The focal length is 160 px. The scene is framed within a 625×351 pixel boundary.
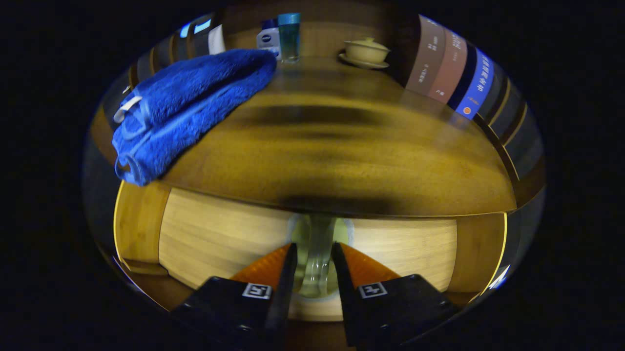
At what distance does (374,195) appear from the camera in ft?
0.258

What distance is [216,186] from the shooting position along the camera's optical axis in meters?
0.079

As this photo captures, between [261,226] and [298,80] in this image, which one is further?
[261,226]

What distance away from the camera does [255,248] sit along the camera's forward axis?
169 millimetres

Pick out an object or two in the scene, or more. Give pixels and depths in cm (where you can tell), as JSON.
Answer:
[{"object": "teal translucent bottle", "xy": [289, 36]}, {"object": "saucer", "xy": [364, 64]}, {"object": "folded blue towel", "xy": [185, 107]}, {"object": "worktop", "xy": [342, 161], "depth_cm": 9.0}, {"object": "white bottle", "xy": [269, 40]}]

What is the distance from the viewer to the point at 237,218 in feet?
0.608

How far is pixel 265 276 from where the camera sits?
0.251 ft

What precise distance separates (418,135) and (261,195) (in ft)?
0.413

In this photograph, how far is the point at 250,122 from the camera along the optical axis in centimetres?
10.7

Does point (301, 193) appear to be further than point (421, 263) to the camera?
No

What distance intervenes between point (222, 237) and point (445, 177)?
0.247 m

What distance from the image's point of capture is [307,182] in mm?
82

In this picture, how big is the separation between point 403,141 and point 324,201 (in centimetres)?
7.9

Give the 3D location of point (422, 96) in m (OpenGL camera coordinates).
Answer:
(0.145, 0.134, -0.151)

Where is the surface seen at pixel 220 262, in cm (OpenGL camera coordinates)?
(-12.4, -12.0, -15.6)

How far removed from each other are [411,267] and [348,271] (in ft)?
0.472

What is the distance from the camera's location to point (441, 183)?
0.275 feet

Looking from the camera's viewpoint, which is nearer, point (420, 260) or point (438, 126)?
point (438, 126)
